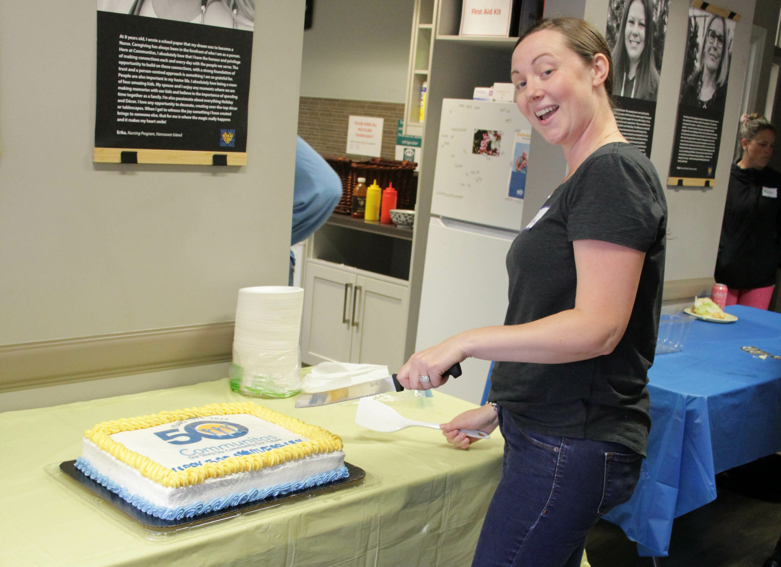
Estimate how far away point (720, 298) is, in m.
3.61
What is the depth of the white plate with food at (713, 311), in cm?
339.3
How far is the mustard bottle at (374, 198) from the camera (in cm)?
468.0
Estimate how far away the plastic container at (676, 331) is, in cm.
269.5
